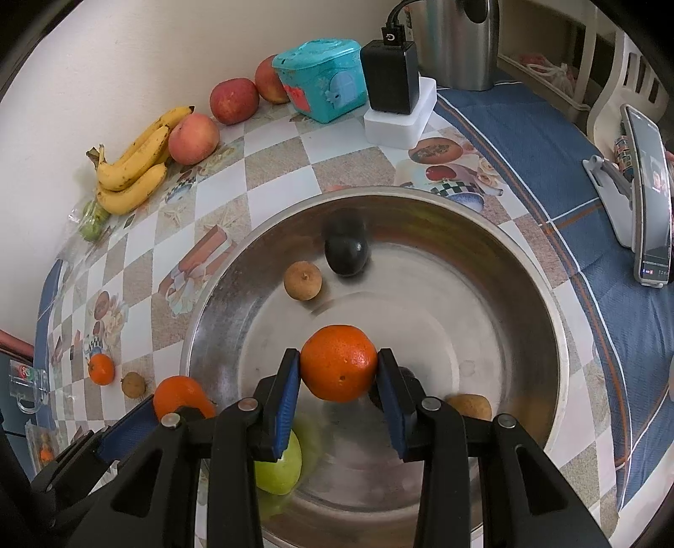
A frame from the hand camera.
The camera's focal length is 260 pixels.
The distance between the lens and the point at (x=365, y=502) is one hundred twenty-one millimetres.
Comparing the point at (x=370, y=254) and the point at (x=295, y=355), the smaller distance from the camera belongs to the point at (x=295, y=355).
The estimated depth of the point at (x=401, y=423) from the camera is seventy-two millimetres.
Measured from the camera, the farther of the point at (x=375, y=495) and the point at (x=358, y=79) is the point at (x=358, y=79).
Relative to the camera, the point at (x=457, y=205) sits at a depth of one hundred thirty-nine millimetres.
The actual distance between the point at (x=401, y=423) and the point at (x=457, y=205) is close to one hundred twenty-seven millimetres.
